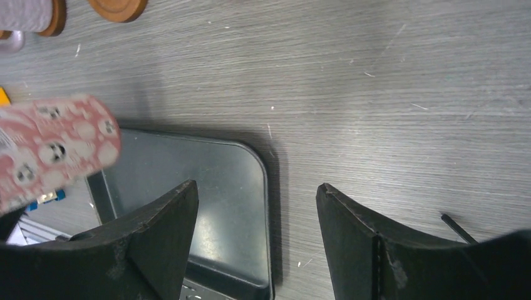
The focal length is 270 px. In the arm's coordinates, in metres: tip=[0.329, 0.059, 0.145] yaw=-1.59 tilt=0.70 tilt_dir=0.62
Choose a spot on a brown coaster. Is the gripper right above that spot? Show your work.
Brown coaster: at (120, 14)
Where the gripper would land: (320, 131)
Offset right in the image ≈ -0.237 m
Offset up in the image ≈ 0.117 m
Image right, in the arm's axes = (cos(yaw), sin(yaw)) = (cos(-1.59), sin(-1.59)) = (-0.019, -1.000)
Image up, in the arm's axes = (-sin(yaw), cos(yaw)) = (1.000, -0.019)
Move = offset right · image right + offset up · image up = -0.237 · (-0.019, -1.000) + 0.117 · (1.000, -0.019) = (0.122, 0.235) m
Target = tip + move = (0.329, 0.059) + (0.122, 0.235) = (0.451, 0.294) m
Length of the move = √(0.122² + 0.235²) = 0.265 m
Lined up (within 0.02 m)? 0.265 ≥ 0.02, so no
